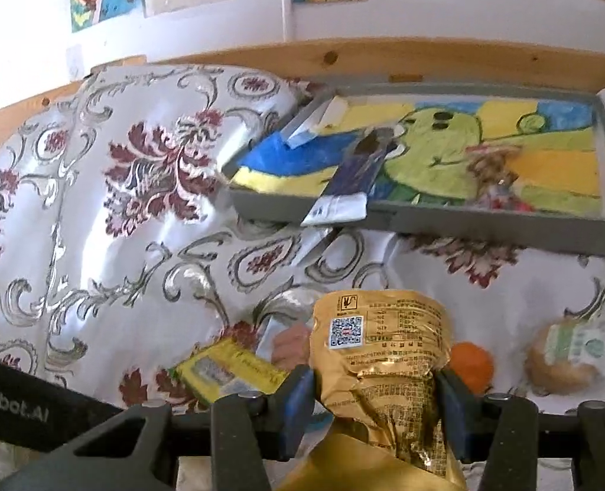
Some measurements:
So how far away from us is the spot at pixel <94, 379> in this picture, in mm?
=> The depth is 311 mm.
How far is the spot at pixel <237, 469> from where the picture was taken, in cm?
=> Looks like 6.5 cm.
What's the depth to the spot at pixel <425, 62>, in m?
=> 0.550 m, roughly.
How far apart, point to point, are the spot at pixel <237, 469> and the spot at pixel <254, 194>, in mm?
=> That's roughly 359 mm.
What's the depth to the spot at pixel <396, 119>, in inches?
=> The spot at pixel <396, 119> sits about 20.6 in away.
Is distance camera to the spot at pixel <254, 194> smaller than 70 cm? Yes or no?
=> yes
